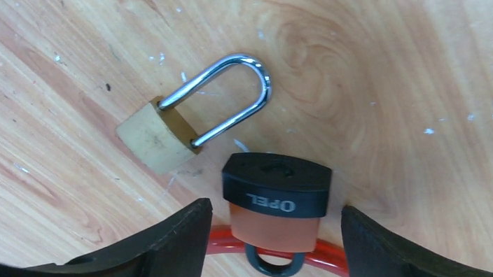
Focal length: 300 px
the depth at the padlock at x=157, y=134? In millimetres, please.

130 mm.

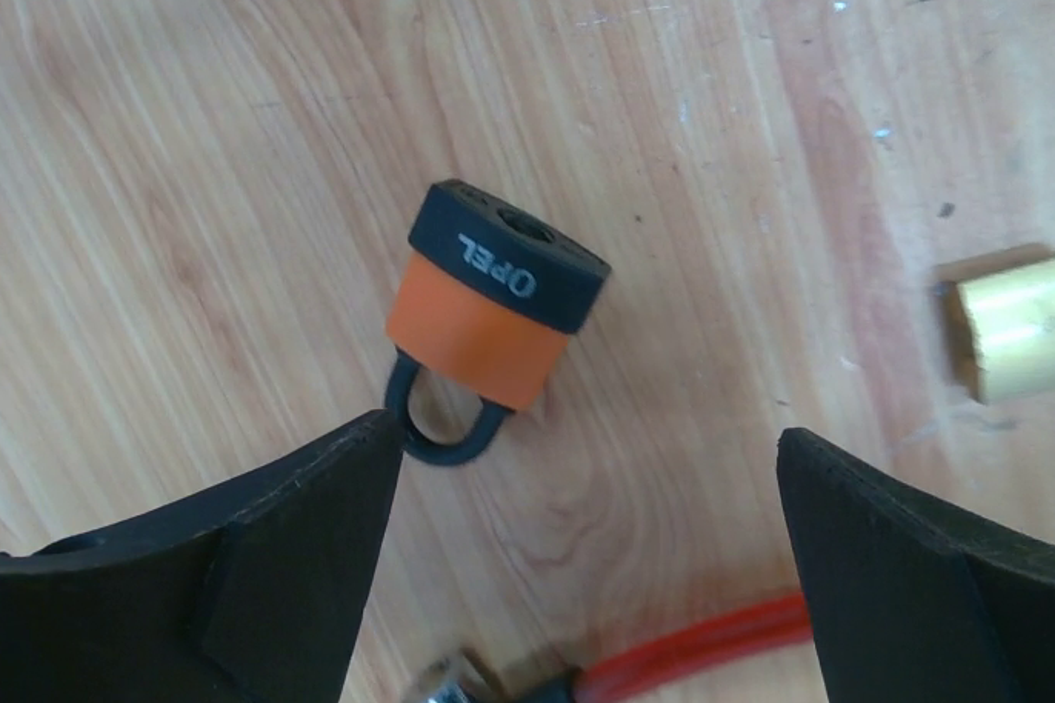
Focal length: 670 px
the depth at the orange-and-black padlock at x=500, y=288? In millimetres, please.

150 mm.

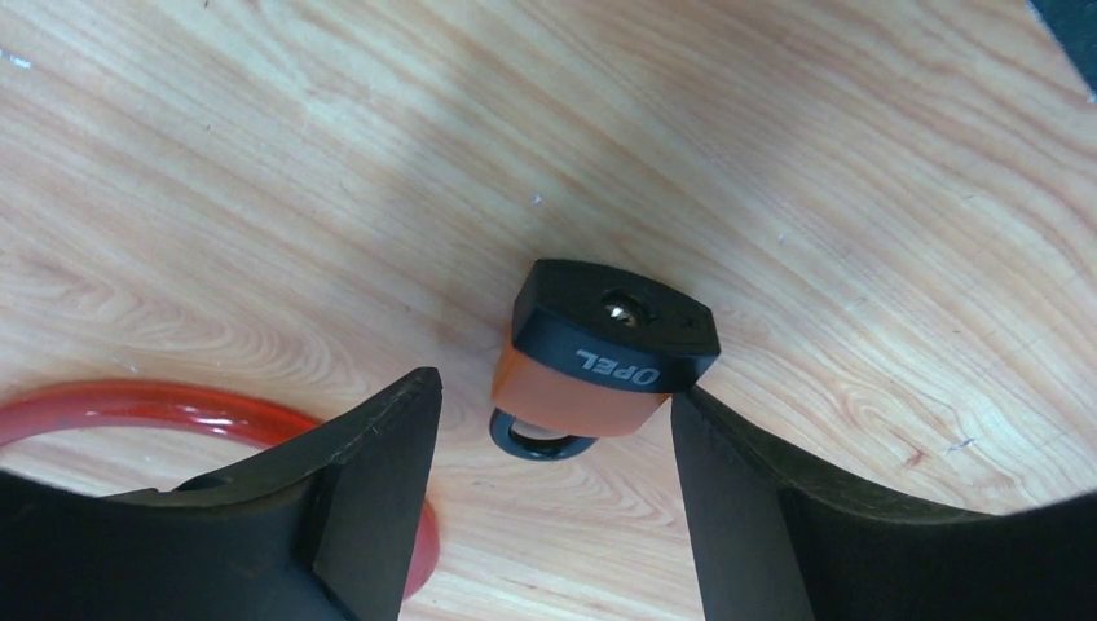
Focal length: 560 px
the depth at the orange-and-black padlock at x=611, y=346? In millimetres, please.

118 mm.

